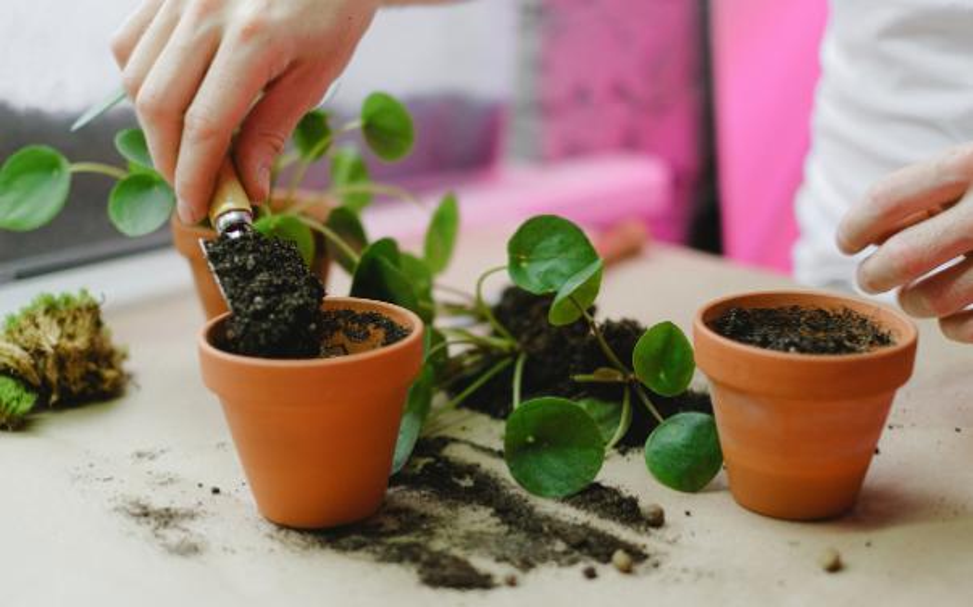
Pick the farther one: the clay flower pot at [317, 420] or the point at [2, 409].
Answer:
the point at [2, 409]
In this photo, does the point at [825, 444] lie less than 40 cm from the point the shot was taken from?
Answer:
no
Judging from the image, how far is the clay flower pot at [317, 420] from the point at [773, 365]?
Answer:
roughly 17.9 cm
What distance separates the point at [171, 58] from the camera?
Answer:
roughly 71.0 cm
